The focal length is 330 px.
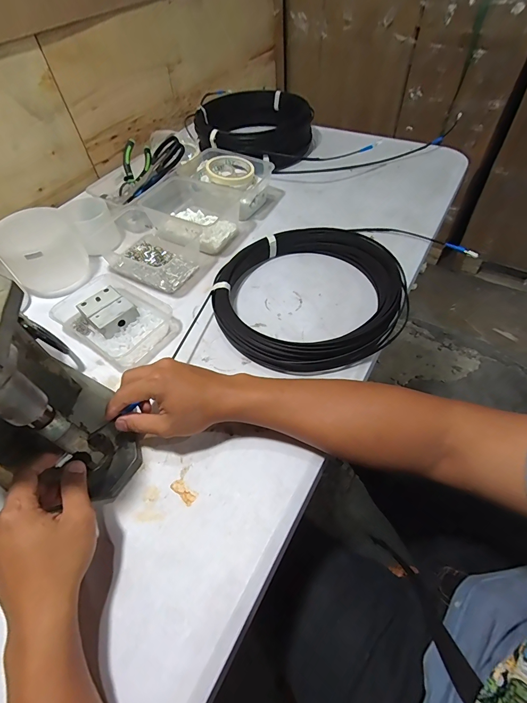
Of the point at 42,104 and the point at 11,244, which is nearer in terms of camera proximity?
the point at 11,244

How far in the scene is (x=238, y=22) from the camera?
1129 mm

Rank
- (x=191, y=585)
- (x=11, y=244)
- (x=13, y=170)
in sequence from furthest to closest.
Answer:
(x=13, y=170), (x=11, y=244), (x=191, y=585)

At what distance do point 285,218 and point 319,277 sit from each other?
18.4 cm

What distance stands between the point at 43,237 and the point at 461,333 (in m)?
1.401

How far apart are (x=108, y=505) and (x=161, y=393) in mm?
146

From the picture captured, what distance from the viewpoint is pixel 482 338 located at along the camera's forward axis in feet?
4.287

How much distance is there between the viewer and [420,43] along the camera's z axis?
1092 millimetres

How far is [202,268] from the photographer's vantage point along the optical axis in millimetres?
606

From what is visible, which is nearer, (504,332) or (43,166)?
(43,166)

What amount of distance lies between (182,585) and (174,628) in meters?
0.032

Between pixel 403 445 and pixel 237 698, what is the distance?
85.9cm

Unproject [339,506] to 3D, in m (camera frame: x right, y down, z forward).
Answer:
(0.227, 0.465, 1.004)

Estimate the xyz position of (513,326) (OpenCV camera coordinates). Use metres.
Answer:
(0.995, -0.101, 1.331)

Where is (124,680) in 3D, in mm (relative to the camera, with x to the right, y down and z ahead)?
(-117, 276, 282)

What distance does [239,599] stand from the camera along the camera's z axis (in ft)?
1.014

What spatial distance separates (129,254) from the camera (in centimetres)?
61.9

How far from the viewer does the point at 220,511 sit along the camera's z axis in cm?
36.0

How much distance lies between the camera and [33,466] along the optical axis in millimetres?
319

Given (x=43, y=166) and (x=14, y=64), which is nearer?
(x=14, y=64)

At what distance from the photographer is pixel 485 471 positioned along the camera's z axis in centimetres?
29.7

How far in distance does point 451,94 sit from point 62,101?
1.192 meters

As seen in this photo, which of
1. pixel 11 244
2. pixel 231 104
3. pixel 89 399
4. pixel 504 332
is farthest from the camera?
pixel 504 332
